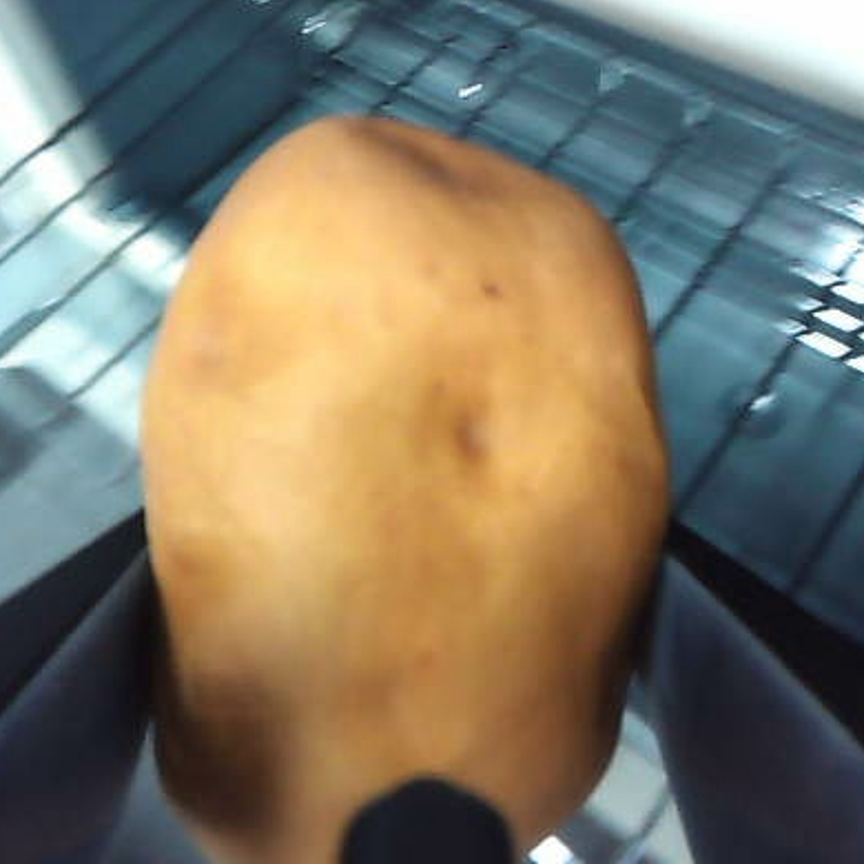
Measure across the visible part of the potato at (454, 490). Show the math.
Real span ≈ 5.3 cm
Edges: (145, 490), (667, 490)
Apparent span = 667 - 145 = 522 px
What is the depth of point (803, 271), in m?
0.28
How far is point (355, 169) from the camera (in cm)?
10.0
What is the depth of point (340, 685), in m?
0.09
